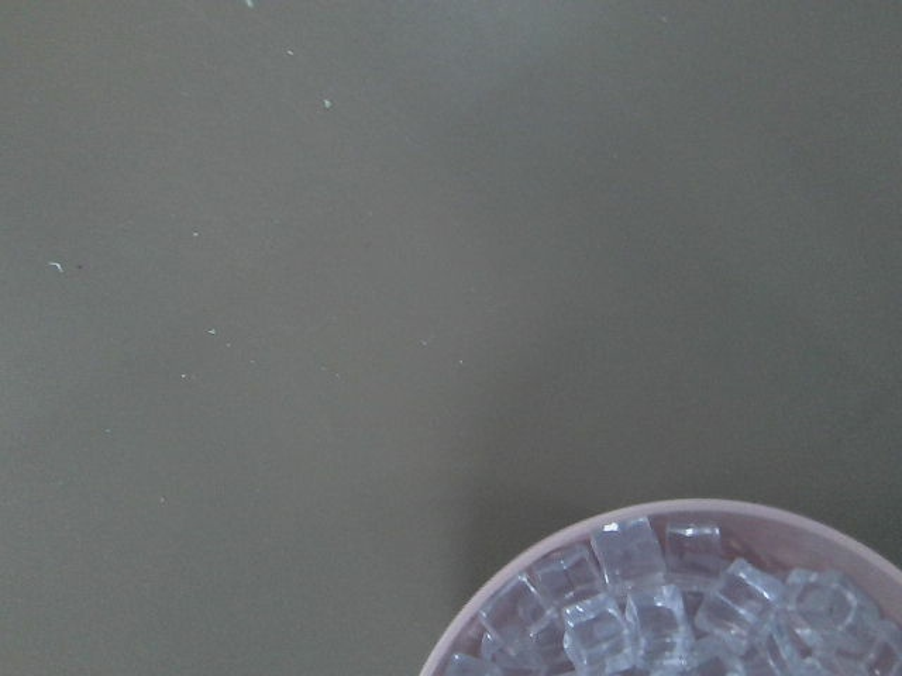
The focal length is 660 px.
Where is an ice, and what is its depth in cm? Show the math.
Position in the image: (596, 634)
Edges: (566, 647), (626, 627)
Span in the image = √((626 − 566)² + (647 − 627)²) = 63 px
Physical span ≈ 2.4 cm
Depth = focal length × physical span / span in the image = 660 × 2.4 / 63 = 25.1 cm
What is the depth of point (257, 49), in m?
0.334
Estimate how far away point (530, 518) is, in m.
0.305
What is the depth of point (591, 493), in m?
0.305
